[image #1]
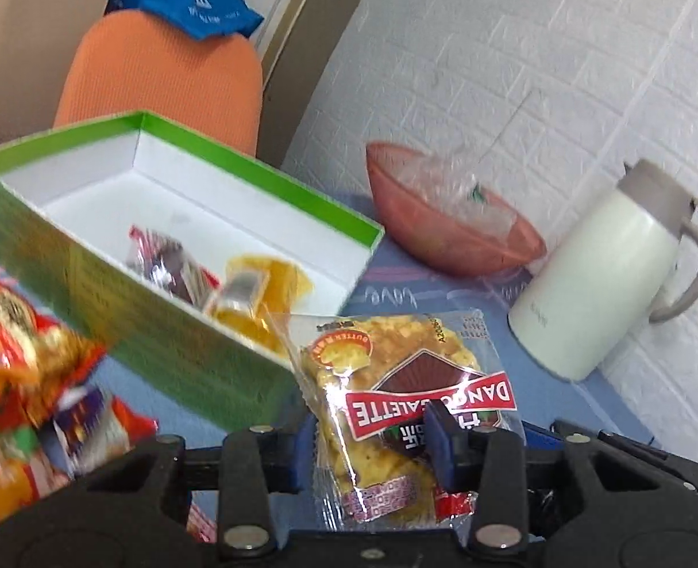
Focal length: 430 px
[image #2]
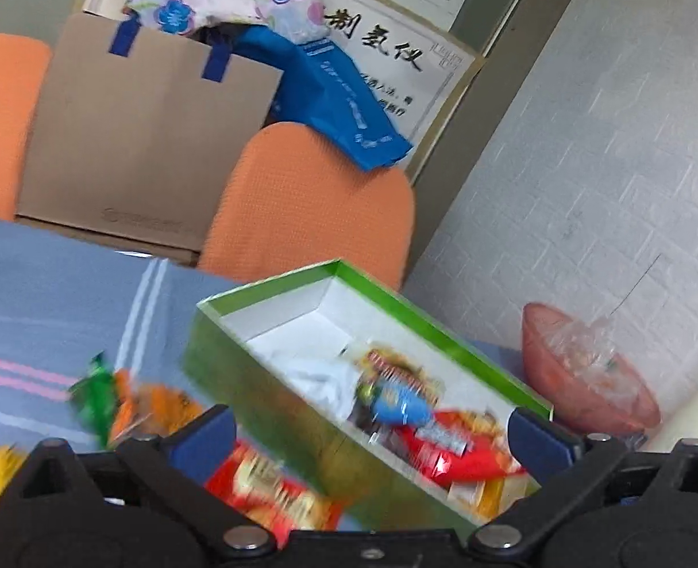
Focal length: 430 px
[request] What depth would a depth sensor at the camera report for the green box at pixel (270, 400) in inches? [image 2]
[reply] 10.4 inches.
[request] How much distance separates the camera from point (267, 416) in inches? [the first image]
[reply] 7.9 inches.
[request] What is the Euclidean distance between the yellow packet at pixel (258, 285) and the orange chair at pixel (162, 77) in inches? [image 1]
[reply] 20.4 inches.
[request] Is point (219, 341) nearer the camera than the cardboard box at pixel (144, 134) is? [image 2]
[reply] Yep.
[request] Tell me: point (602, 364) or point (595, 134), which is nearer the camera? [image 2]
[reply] Point (602, 364).
